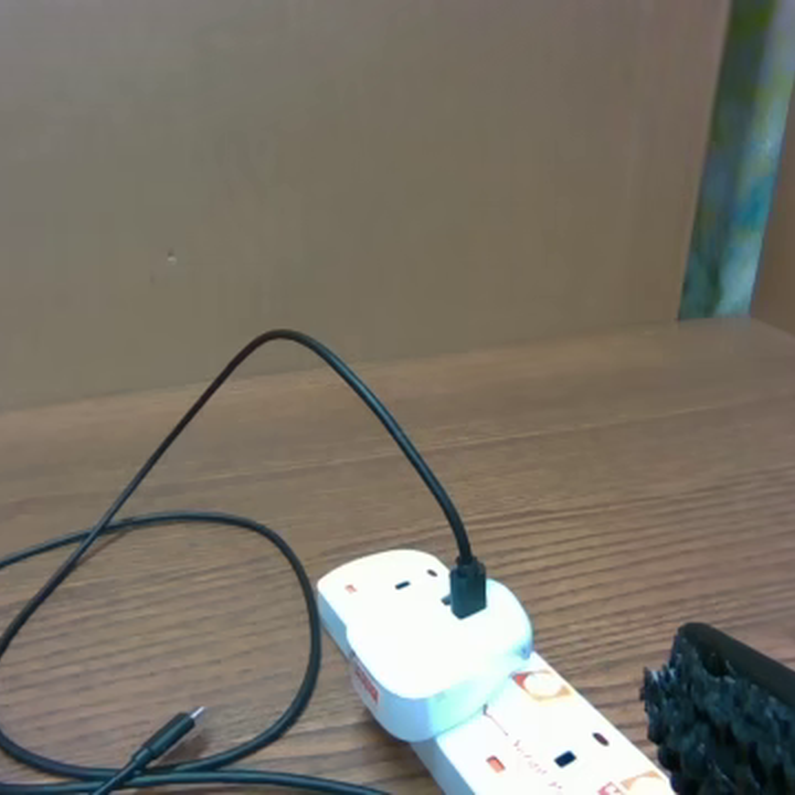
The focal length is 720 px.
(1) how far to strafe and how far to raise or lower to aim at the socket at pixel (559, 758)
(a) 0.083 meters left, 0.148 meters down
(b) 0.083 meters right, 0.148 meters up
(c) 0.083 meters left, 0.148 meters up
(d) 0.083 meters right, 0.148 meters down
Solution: d
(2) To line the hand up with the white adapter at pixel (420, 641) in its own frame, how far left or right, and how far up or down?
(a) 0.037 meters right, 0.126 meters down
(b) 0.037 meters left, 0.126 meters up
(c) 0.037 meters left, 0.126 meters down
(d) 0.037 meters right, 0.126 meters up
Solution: a
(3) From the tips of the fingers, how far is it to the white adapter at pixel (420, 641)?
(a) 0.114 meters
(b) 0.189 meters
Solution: b
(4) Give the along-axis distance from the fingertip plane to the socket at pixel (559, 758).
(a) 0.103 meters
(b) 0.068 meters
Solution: a
